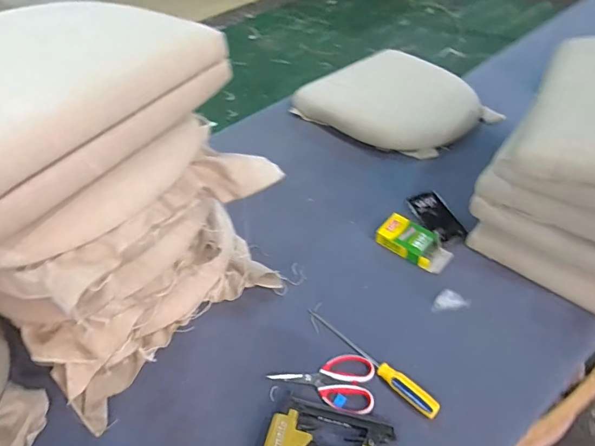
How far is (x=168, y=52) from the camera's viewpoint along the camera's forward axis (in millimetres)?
613

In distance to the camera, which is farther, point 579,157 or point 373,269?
point 373,269

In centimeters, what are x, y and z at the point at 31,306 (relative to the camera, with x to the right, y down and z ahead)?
(-44.3, 13.8, 71.1)

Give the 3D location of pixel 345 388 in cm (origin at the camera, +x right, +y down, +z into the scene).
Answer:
(8.3, 28.8, 74.4)

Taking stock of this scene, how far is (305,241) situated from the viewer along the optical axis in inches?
38.89

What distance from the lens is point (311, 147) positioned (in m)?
1.180

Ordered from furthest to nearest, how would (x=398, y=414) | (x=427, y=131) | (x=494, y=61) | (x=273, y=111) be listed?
1. (x=494, y=61)
2. (x=273, y=111)
3. (x=427, y=131)
4. (x=398, y=414)

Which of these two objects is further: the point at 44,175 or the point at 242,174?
the point at 242,174

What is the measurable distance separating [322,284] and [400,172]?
392 millimetres

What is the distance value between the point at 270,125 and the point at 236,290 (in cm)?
56.3

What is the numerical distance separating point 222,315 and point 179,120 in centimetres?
39.9

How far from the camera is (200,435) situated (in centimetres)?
71.7

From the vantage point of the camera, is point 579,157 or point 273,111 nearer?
point 579,157

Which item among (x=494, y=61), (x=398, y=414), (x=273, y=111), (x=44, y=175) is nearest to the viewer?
(x=44, y=175)

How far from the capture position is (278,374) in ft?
2.560

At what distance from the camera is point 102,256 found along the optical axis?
0.585m

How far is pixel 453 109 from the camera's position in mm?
1165

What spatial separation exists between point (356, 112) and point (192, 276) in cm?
70.4

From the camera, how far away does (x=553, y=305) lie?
2.722 ft

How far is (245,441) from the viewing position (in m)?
0.699

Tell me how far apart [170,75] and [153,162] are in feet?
0.418

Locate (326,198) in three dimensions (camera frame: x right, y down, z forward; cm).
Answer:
(7.1, -6.0, 105.7)

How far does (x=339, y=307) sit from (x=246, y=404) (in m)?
0.265
